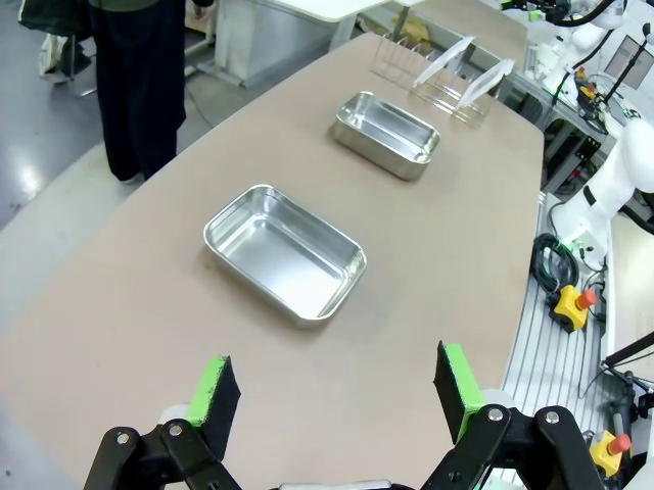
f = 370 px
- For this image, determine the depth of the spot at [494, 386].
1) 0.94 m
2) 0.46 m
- 2) 0.46 m
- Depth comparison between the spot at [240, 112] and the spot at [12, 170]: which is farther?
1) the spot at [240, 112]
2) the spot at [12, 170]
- 2) the spot at [12, 170]
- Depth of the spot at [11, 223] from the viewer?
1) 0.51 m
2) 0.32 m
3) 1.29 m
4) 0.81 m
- 3) 1.29 m
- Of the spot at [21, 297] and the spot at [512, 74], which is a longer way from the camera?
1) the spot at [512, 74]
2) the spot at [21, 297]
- 1) the spot at [512, 74]
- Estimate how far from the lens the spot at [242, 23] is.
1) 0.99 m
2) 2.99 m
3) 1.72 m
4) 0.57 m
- 3) 1.72 m
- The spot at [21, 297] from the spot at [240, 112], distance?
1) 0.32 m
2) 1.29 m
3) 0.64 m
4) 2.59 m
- 2) 1.29 m
